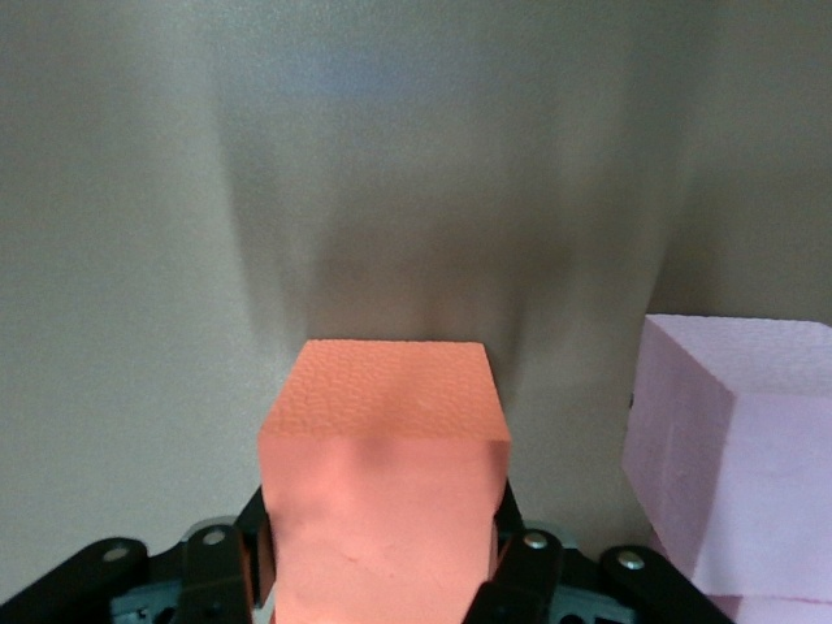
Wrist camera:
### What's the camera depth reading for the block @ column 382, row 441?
115 mm

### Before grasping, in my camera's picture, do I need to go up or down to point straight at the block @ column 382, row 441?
Up

